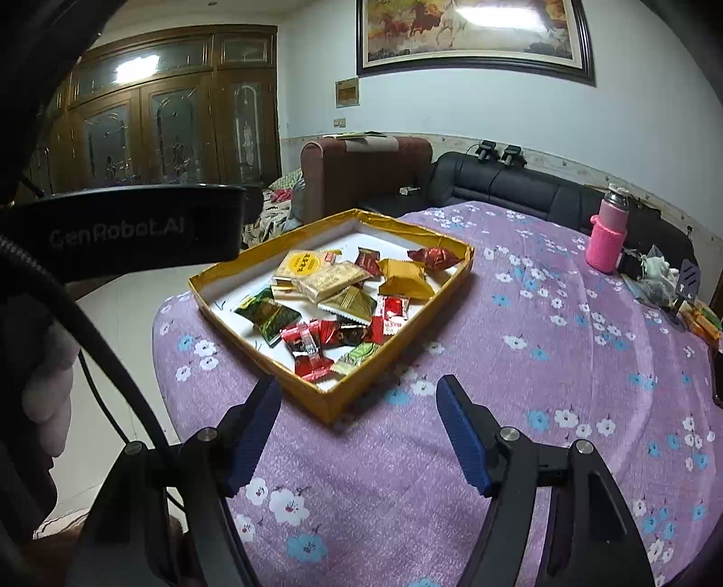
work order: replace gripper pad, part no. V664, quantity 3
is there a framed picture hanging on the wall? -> yes, there is
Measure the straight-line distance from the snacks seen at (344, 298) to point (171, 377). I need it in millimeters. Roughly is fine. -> 190
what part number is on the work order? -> V664
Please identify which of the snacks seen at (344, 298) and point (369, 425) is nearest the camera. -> point (369, 425)
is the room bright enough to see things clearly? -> yes, it's well lit
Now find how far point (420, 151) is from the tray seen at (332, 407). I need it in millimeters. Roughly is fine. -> 1893
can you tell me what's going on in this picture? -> a gripper is held in front of a table with a purple floral cloth, where an open box holds wrapped snacks, with a pink bottle, a dark sofa and wooden doors further back.
